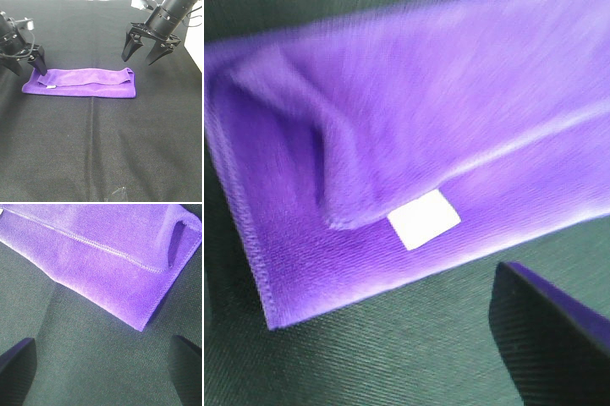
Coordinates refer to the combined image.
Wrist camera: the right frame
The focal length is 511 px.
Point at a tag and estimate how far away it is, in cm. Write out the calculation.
Location: (424, 219)
Endpoints: (397, 234), (449, 203)
Size in the image = √((449 - 397)² + (234 - 203)²) = 61 px
Physical size ≈ 2.6 cm
Depth = focal length · physical size / size in the image = 511 · 2.6 / 61 = 21.8 cm
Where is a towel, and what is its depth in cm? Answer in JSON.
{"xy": [420, 134], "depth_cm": 20.6}
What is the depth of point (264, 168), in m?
0.187
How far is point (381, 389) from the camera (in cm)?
21.8
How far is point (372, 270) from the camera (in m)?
0.205
